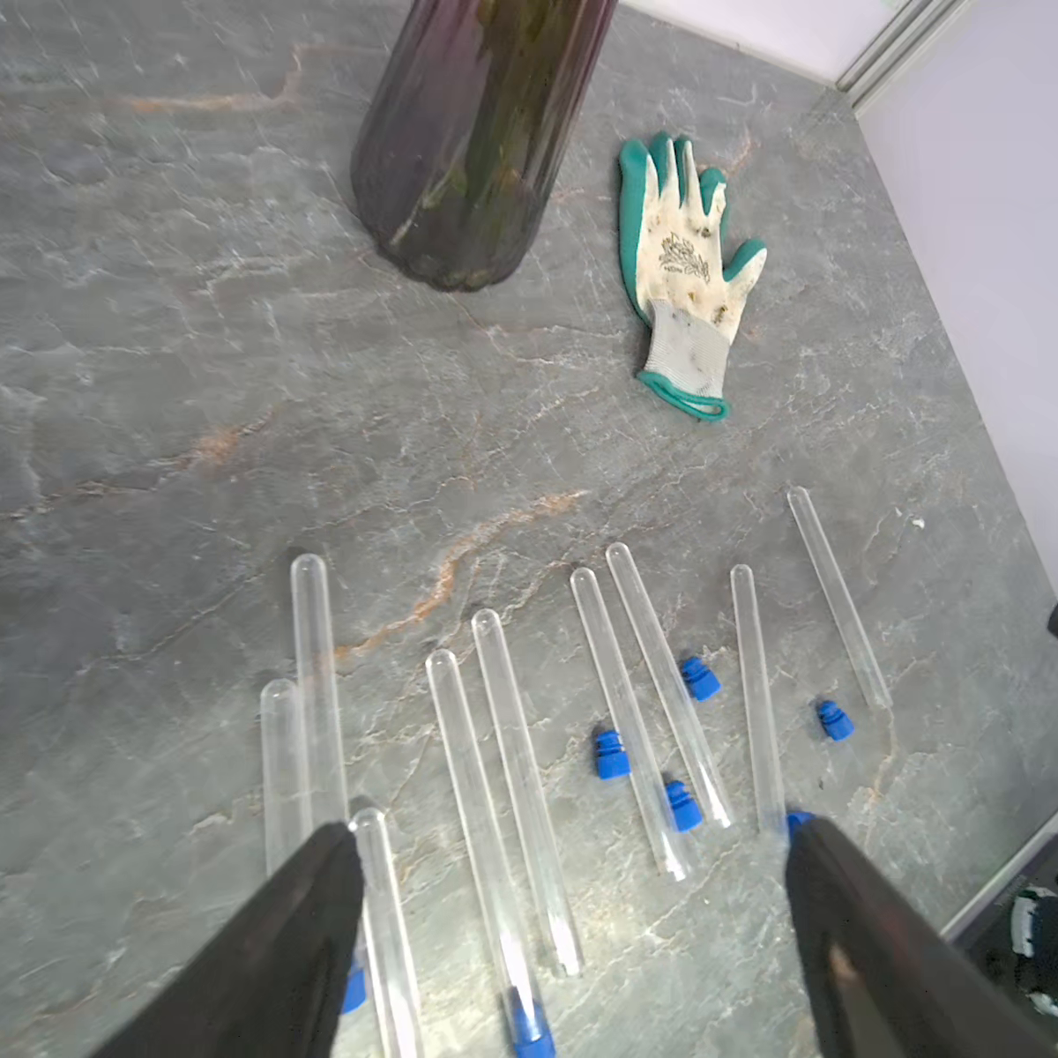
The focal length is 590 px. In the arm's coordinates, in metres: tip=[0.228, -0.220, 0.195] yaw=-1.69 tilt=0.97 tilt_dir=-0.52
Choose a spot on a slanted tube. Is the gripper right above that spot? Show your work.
Slanted tube: at (670, 843)
Where the gripper would land: (349, 815)
Offset right in the image: about 0.158 m
Offset up in the image: about -0.016 m
Image right, in the arm's axes = (cos(yaw), sin(yaw)) = (cos(-1.69), sin(-1.69)) = (-0.119, -0.993)
Image up, in the arm's axes = (-sin(yaw), cos(yaw)) = (0.993, -0.119)
Move = offset right * image right + offset up * image up = 0.158 * (-0.119, -0.993) + (-0.016) * (0.993, -0.119) = (-0.035, -0.155) m
Goal = tip + move = (0.228, -0.220) + (-0.035, -0.155) = (0.193, -0.375) m
Length of the move = sqrt((-0.035)^2 + (-0.155)^2) = 0.159 m
Lined up (within 0.02 m)? 0.159 >= 0.02, so no
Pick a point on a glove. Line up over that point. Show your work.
Glove: at (688, 295)
Where the gripper would land: (349, 815)
Offset right in the image: about 0.182 m
Offset up in the image: about 0.302 m
Image right, in the arm's axes = (cos(yaw), sin(yaw)) = (cos(-1.69), sin(-1.69)) = (-0.119, -0.993)
Image up, in the arm's axes = (-sin(yaw), cos(yaw)) = (0.993, -0.119)
Move = offset right * image right + offset up * image up = 0.182 * (-0.119, -0.993) + 0.302 * (0.993, -0.119) = (0.278, -0.217) m
Goal = tip + move = (0.228, -0.220) + (0.278, -0.217) = (0.506, -0.437) m
Length of the move = sqrt(0.278^2 + (-0.217)^2) = 0.353 m
Lined up before the move (within 0.02 m)? 0.353 >= 0.02, so no
